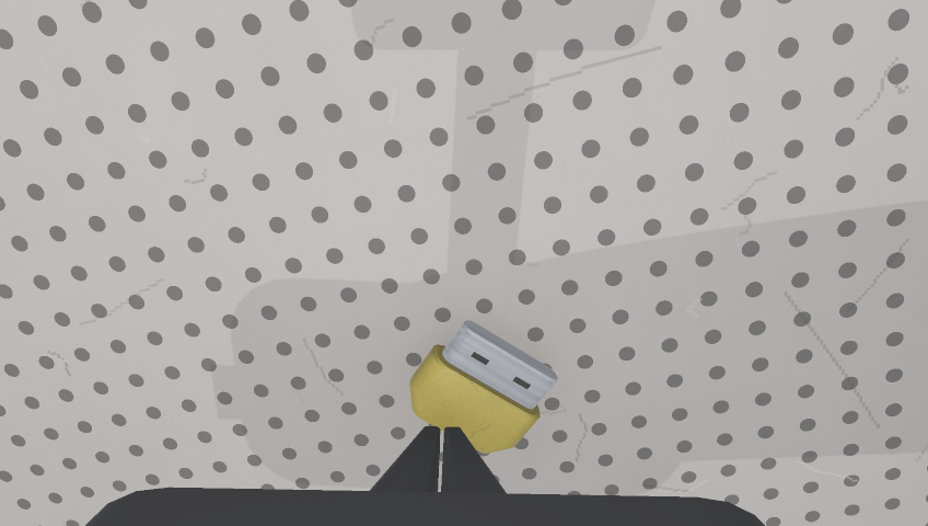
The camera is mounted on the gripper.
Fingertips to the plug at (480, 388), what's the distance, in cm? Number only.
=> 1.7
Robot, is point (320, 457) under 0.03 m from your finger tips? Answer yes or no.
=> no
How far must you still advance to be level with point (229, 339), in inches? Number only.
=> 0.5
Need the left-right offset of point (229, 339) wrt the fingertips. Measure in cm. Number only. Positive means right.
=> -5.6
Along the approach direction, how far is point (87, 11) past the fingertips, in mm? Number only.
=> 7
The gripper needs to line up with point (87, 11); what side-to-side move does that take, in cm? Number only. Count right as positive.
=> -7.5
